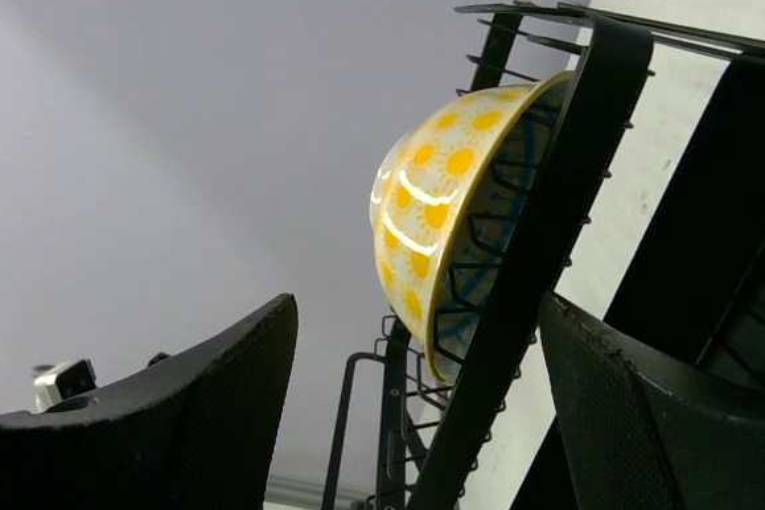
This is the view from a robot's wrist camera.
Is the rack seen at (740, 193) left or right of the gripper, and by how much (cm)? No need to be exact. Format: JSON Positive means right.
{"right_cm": 12}
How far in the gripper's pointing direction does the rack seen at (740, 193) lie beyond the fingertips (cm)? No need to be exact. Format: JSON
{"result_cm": 5}
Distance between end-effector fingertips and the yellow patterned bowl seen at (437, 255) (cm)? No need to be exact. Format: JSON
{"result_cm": 1}
